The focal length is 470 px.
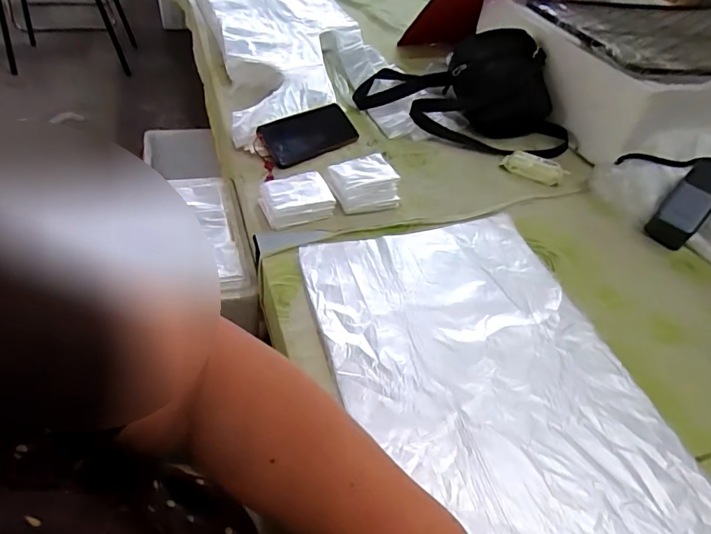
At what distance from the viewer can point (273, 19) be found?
1114 mm

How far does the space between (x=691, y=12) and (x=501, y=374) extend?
967 mm

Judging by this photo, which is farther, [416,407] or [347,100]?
[347,100]

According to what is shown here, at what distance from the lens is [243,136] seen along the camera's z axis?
0.747 metres

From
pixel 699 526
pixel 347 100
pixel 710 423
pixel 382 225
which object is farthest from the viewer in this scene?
pixel 347 100

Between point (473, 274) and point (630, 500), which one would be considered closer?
point (630, 500)

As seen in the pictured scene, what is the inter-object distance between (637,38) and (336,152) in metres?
0.550

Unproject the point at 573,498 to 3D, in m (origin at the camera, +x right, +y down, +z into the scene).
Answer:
(0.187, 0.199, 0.410)

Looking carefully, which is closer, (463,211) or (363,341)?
(363,341)

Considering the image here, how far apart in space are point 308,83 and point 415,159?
240mm

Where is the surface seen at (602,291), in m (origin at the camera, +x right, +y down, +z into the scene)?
(0.311, 0.030, 0.598)

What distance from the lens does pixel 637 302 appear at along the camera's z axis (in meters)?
0.590

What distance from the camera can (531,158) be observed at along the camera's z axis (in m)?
0.766

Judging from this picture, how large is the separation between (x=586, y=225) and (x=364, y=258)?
34.7cm

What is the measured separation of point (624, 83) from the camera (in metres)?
0.731

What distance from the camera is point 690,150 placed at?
0.762m

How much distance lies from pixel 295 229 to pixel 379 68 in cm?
49.4

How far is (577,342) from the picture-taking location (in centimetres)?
53.1

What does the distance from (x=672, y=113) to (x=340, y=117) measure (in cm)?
51.5

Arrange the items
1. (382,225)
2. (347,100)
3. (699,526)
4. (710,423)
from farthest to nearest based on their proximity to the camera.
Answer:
(347,100) > (382,225) > (710,423) > (699,526)

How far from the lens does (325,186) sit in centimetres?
66.1

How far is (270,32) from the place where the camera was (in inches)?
41.23

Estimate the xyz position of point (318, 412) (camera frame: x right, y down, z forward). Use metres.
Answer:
(-0.024, 0.094, 0.304)
